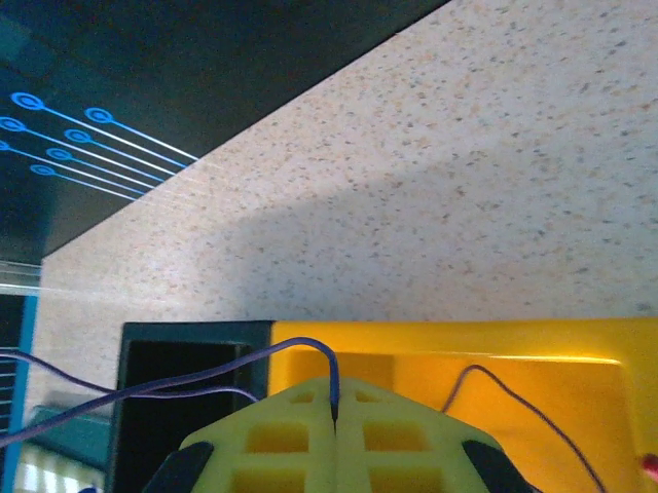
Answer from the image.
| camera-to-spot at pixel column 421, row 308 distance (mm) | 204 |
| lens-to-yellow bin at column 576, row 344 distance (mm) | 94 |
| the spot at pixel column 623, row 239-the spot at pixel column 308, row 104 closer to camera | spot at pixel column 623, row 239 |
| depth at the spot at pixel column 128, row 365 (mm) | 219 |
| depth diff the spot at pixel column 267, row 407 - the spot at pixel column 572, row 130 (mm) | -99 |
